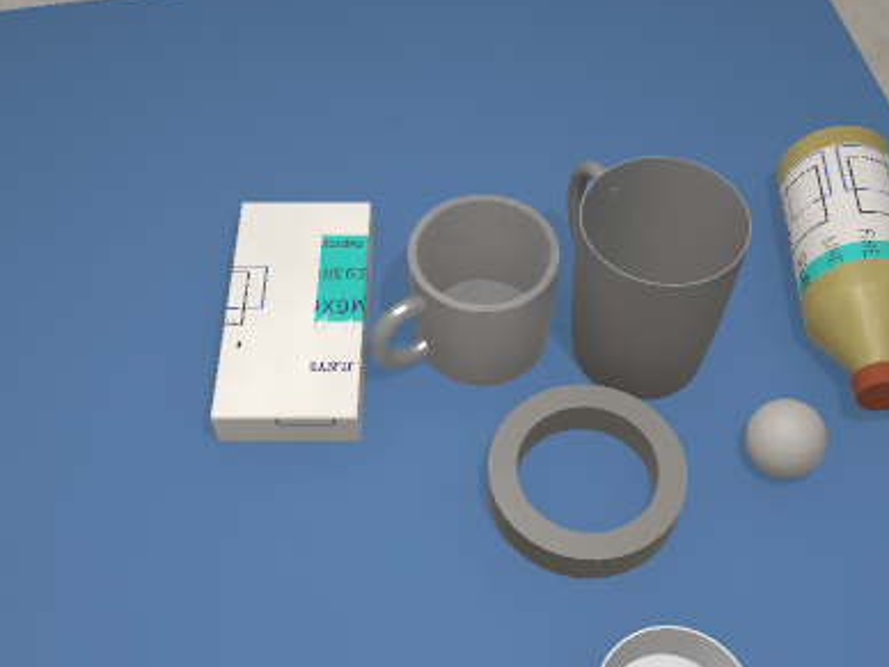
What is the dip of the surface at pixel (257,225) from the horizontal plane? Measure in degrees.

0

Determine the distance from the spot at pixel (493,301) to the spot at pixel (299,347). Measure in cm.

12.3

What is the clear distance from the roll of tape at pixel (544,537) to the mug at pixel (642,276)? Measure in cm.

0.9

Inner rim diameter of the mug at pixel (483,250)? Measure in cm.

7.3

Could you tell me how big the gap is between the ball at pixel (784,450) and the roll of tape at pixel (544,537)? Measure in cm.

3.7

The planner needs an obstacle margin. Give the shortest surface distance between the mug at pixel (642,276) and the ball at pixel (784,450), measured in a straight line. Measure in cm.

4.3

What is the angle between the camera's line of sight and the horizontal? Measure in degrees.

54

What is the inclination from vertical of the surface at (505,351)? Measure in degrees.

2

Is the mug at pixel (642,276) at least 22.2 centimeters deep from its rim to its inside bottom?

nope

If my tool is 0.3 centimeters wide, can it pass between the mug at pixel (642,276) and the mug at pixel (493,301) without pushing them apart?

yep

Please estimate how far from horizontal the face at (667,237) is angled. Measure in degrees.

87

